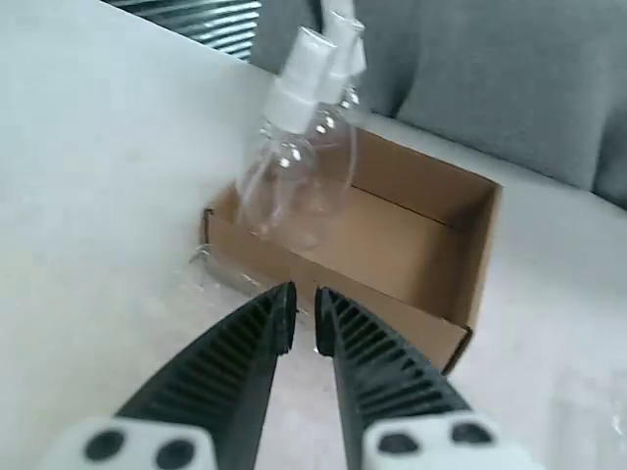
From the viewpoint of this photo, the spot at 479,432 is eight centimetres away.
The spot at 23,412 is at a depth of nineteen centimetres.
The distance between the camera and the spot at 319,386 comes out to twenty-three centimetres.
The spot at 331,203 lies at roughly thirty-five centimetres from the camera.
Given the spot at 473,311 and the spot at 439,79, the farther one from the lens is the spot at 439,79.
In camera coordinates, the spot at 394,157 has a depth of thirty-four centimetres.
